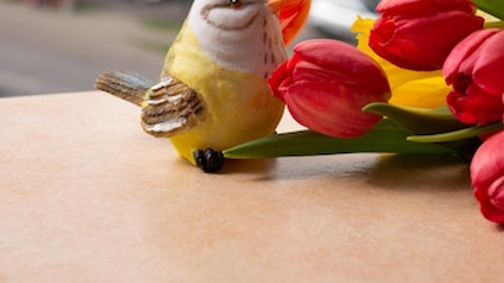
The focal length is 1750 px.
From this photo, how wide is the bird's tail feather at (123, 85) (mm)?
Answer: About 14 mm
